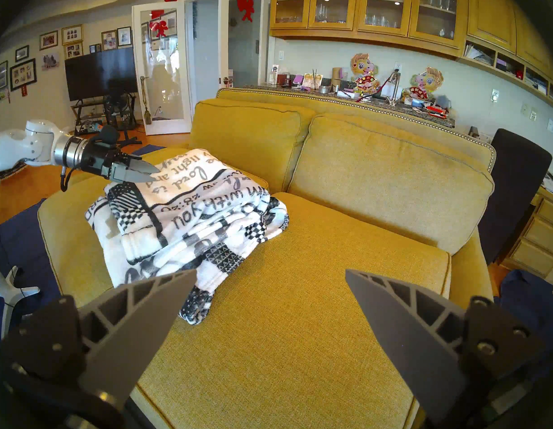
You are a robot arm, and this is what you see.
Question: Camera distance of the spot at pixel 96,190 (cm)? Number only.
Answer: 66.4

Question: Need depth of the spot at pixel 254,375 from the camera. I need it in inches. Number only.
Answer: 11.5

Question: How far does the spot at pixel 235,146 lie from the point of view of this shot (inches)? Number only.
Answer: 36.7

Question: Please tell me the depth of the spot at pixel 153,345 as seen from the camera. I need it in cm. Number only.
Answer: 7.3

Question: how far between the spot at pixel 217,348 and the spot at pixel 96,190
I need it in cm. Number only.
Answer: 68.9

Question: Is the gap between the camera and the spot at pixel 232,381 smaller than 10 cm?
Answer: No

